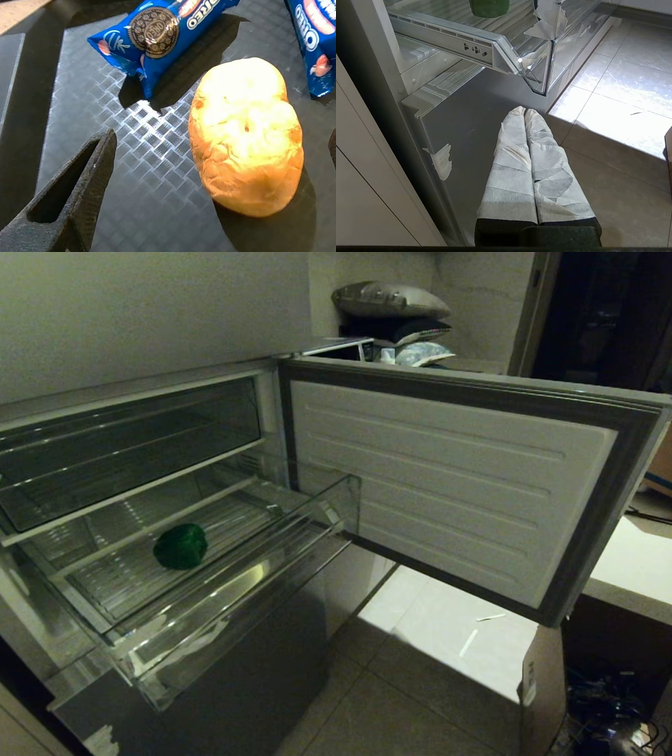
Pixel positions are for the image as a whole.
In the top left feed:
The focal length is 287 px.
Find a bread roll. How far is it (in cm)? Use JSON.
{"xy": [246, 135], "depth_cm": 14.0}
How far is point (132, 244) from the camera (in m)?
0.180
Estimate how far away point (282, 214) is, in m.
0.179
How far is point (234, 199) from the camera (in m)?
0.144
